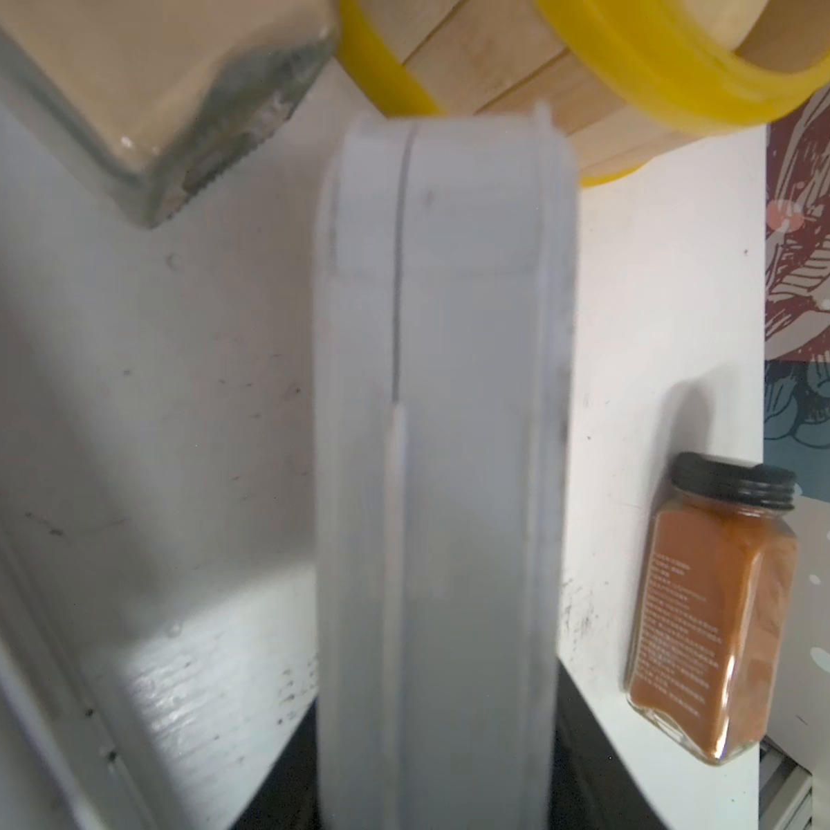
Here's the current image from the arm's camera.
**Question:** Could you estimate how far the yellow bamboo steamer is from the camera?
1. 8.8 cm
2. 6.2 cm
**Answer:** 1

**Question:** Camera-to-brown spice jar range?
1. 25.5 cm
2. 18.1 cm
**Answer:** 2

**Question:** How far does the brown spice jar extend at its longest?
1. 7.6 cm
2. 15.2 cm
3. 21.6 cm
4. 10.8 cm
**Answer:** 4

